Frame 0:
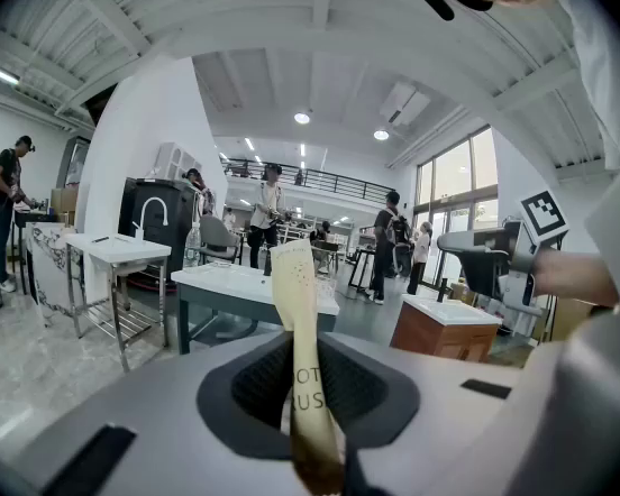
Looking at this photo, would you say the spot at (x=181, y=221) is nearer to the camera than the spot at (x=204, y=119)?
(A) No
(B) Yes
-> B
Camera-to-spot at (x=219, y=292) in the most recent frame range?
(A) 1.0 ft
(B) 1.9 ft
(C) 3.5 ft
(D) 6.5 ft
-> B
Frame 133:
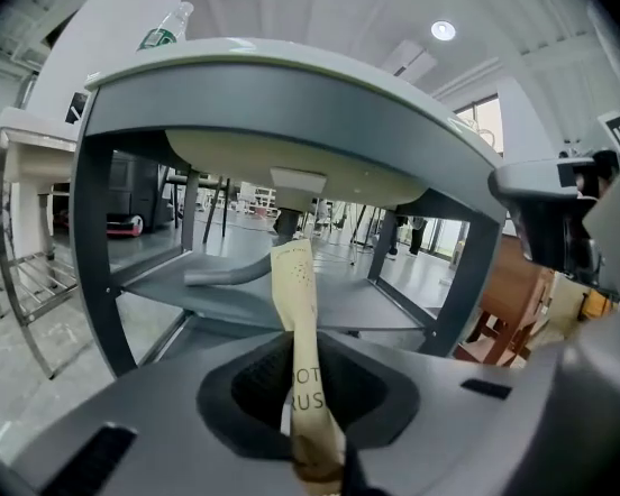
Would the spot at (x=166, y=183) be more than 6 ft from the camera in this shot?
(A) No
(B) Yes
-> A
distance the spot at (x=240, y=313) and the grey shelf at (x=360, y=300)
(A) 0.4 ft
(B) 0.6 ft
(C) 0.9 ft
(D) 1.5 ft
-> C
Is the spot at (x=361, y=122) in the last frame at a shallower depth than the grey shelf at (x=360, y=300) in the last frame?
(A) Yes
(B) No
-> A
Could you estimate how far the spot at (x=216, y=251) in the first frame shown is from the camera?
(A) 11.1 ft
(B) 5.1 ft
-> B
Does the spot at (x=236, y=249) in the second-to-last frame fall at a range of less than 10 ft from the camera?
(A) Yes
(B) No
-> A
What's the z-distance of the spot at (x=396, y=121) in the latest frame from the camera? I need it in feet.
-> 0.5 ft
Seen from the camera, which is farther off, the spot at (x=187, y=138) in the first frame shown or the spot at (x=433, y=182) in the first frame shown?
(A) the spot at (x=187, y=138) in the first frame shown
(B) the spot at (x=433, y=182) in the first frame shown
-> B
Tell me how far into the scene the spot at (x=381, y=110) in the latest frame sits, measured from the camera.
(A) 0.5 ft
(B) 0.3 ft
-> A
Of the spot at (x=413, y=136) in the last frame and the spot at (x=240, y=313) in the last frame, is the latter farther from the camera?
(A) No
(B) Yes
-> B
